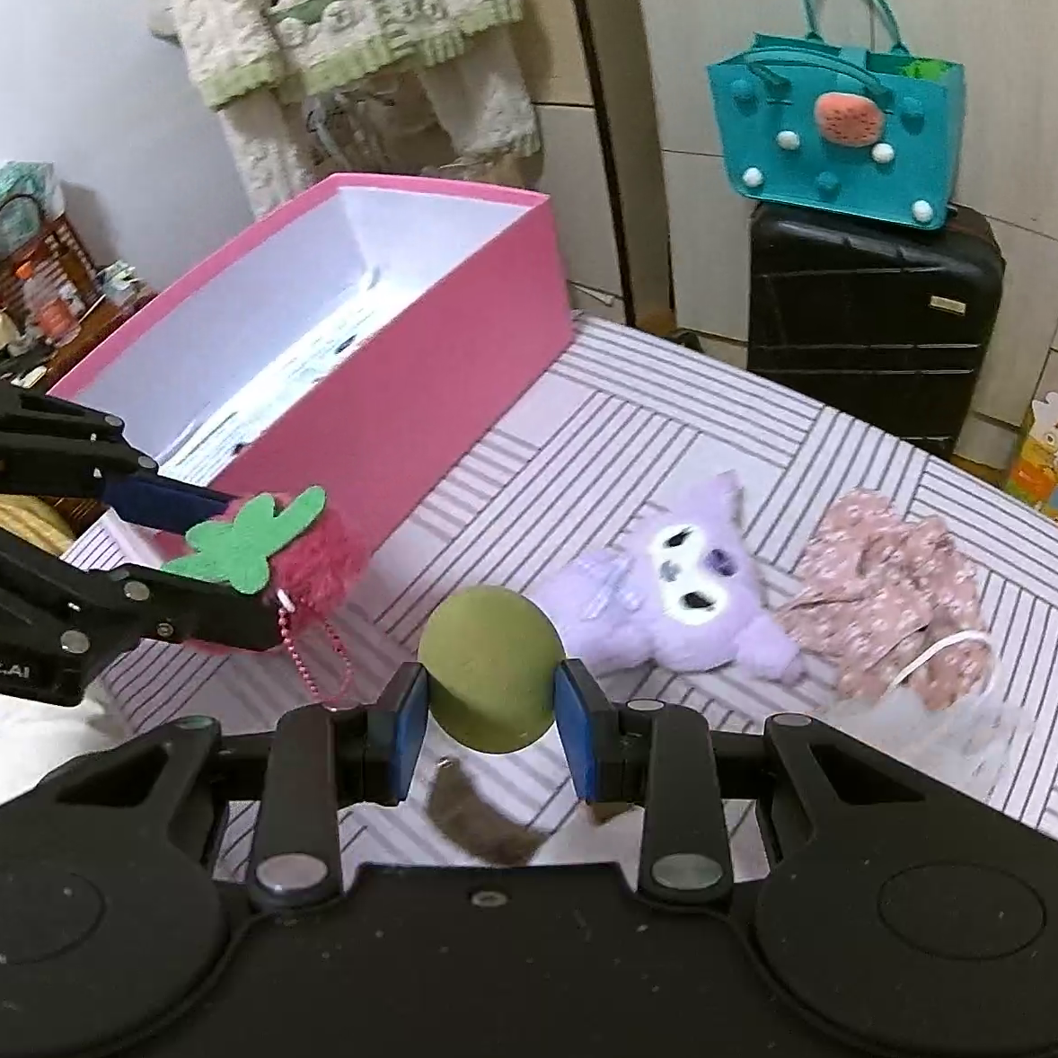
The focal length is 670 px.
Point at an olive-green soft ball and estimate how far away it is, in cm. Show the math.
Location: (489, 668)
Endpoints: (474, 749), (501, 588)
Size in the image = sqrt((501 - 474)**2 + (749 - 588)**2) = 163 px
Actual size ~ 3.7 cm
Distance = focal length * actual size / size in the image = 670 * 3.7 / 163 = 15.2 cm
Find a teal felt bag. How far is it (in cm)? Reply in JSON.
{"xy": [840, 130], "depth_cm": 57.9}
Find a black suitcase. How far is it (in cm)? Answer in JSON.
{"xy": [869, 320], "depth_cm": 73.5}
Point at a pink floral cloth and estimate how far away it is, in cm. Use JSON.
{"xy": [894, 597], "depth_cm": 24.0}
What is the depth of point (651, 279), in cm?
143.6
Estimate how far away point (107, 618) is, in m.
0.149
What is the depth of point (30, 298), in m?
0.922
